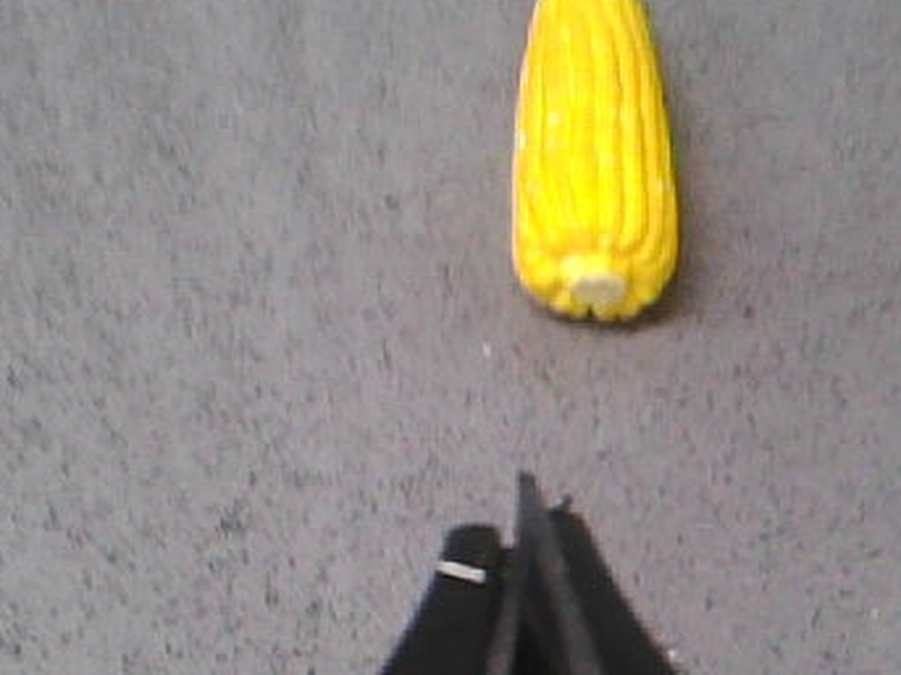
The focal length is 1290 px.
Prompt: Should you shift left or right to be lined up with the corn?
Response: Right.

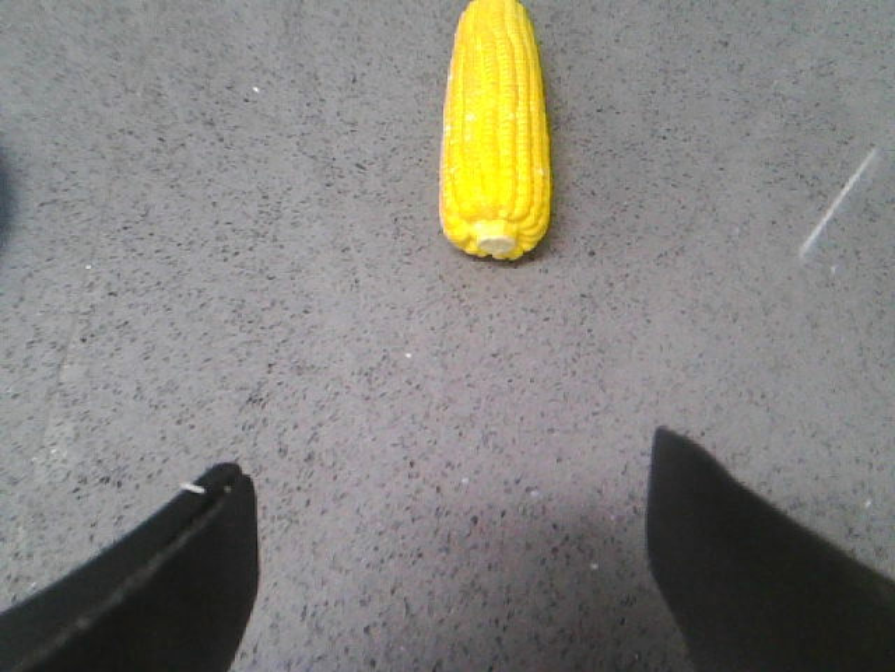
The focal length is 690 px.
Prompt: Should you shift left or right to be lined up with the corn?
Response: Right.

